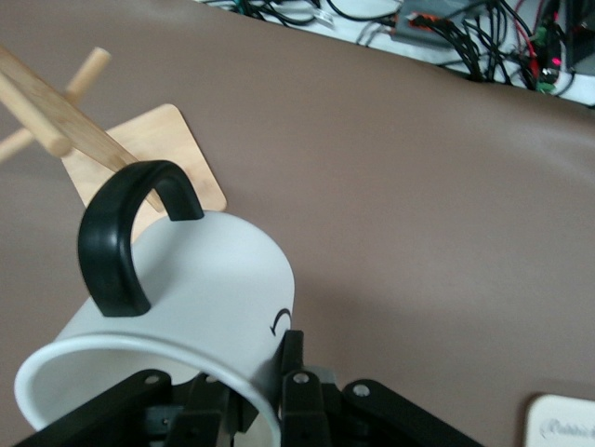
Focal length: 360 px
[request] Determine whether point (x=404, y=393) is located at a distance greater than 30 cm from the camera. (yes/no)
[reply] Yes.
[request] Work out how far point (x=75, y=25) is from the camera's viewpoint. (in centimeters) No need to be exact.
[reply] The camera is 48 cm from point (x=75, y=25).
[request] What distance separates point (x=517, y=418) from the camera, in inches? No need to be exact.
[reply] Maybe 20 in.
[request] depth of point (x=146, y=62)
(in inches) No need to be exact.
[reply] Its depth is about 19 in.
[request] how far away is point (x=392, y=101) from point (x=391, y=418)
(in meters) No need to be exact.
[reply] Best guess: 0.50 m.
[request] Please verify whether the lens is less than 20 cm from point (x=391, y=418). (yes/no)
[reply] Yes.
